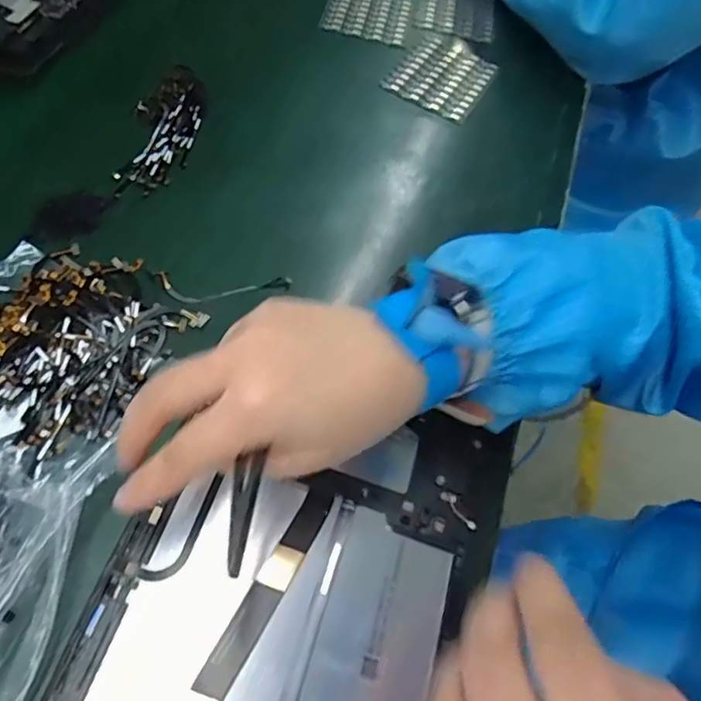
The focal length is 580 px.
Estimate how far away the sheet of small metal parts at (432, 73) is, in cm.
53.0
